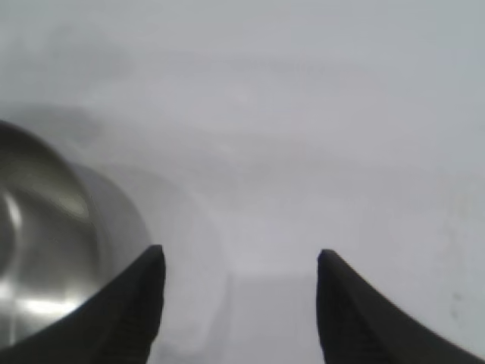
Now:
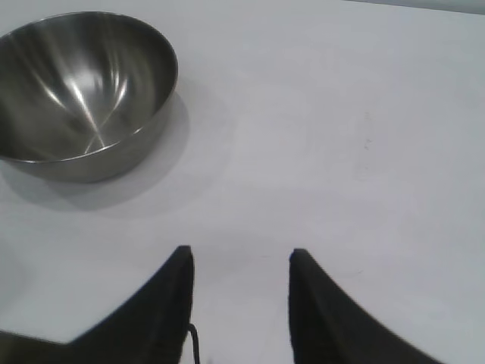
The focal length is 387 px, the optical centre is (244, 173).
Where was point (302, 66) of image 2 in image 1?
[379, 262]
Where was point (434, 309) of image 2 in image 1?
out of view
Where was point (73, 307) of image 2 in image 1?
out of view
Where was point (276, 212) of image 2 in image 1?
out of view
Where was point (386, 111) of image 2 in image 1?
out of view
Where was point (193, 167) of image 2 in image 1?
out of view
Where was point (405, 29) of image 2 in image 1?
out of view
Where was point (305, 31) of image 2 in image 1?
[391, 193]
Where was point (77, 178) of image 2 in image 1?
out of view
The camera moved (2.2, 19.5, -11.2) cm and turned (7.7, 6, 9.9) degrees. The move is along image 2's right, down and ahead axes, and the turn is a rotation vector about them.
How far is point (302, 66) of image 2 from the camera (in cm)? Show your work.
Match in image 1: (379, 262)
Lens distortion: small
With the camera's turn undone = (379, 262) rotated by (-7.7, -6, -9.9) degrees = (357, 293)
Shift in y = 293 − 66 = 227 px
Pixels from centre = 293 − 173 = 120 px
Depth = (focal length × move down − pixels from centre × move ahead) / shift = (387 × 19.5 − 120 × (-11.2)) / 227 = (7546.5 − (-1344)) / 227 = 8890.5 / 227 = 39.2 cm
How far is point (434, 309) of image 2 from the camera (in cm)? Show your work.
Match in image 1: out of view, so can't triangulate
Estimated depth ≈ 25.5 cm
